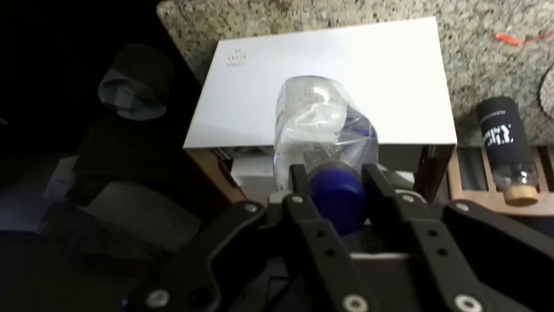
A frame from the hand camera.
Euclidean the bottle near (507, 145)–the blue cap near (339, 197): 60.0 cm
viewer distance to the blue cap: 15.0 cm
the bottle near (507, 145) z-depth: 59.6 cm
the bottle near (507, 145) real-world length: 22.2 cm
